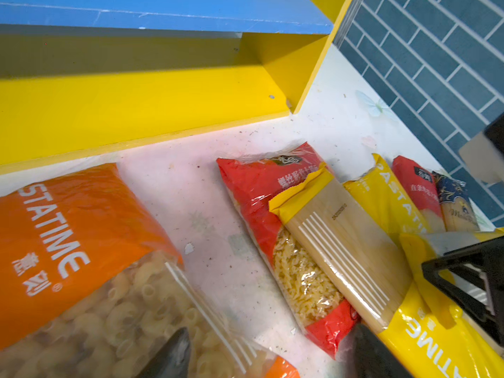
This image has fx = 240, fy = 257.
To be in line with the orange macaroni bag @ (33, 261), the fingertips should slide 14.9 cm to the left.
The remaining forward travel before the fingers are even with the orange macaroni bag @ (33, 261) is 5.9 cm.
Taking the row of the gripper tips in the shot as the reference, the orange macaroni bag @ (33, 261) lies above it.
